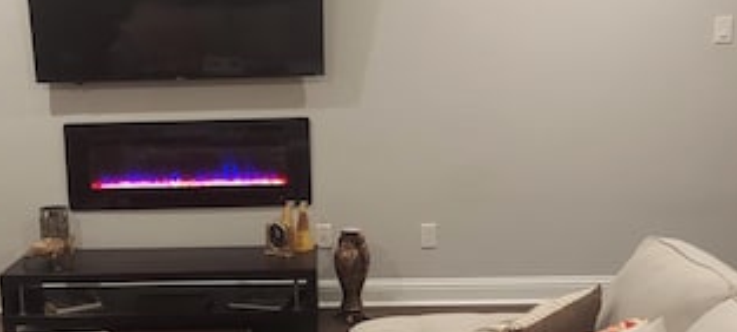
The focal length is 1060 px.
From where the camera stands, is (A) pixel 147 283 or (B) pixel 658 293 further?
(A) pixel 147 283

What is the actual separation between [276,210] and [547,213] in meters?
1.24

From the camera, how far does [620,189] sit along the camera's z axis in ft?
16.1

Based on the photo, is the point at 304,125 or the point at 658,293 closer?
the point at 658,293

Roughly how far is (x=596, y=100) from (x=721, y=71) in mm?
547

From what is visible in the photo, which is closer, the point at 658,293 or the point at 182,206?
the point at 658,293

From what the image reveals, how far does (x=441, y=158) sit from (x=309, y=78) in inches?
27.5

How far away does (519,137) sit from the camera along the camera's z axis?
484cm

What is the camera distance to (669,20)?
477 cm

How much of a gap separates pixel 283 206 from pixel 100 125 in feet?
3.00

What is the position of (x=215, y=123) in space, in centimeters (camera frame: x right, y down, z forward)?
(-69, -19, 476)

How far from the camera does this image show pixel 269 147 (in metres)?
4.79

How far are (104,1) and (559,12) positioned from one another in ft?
6.53

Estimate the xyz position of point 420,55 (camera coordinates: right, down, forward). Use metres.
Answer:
(0.22, -0.49, 4.74)

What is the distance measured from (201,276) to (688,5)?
2421mm

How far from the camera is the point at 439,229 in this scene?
4899mm

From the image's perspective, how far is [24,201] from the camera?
15.7ft

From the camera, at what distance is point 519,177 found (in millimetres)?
4874

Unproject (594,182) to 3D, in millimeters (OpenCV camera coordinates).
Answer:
(1015, 77, 4893)

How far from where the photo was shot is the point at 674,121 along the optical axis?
191 inches

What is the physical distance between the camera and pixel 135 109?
4739 mm
